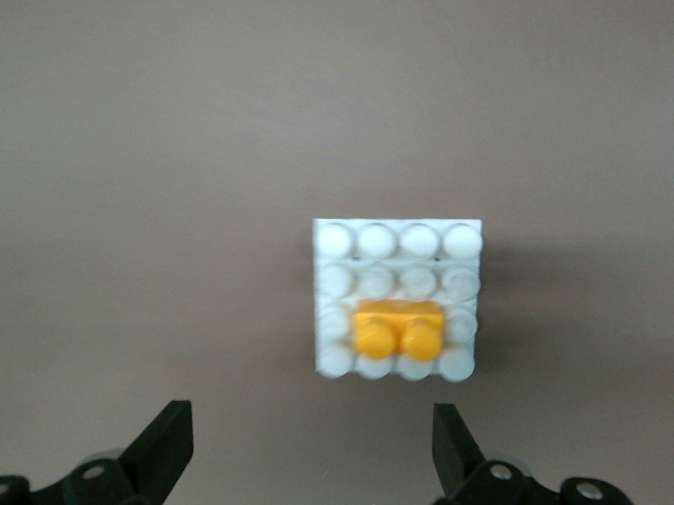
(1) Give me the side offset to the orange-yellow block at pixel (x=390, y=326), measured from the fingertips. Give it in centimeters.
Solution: From here, 4.6 cm right.
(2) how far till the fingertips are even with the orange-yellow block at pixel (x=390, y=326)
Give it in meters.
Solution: 0.127 m from the fingertips.
